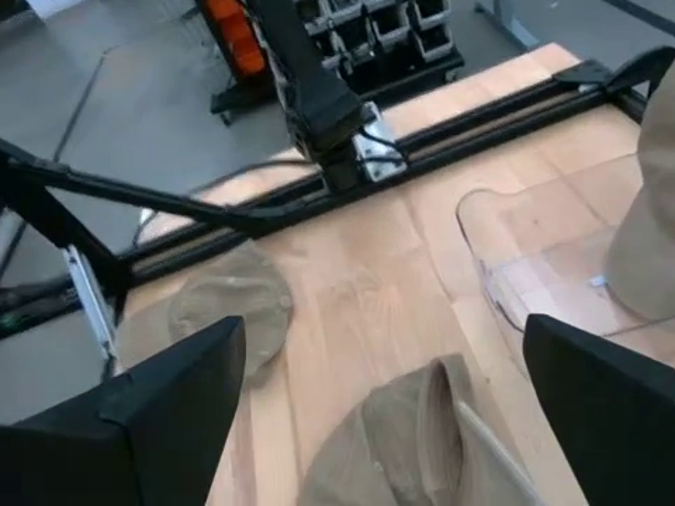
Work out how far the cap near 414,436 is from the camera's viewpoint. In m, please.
0.39 m
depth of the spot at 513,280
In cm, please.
47 cm
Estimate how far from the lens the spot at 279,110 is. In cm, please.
252 cm
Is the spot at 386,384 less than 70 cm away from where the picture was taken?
yes
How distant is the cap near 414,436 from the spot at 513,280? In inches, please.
8 in
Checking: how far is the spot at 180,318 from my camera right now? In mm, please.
515 mm
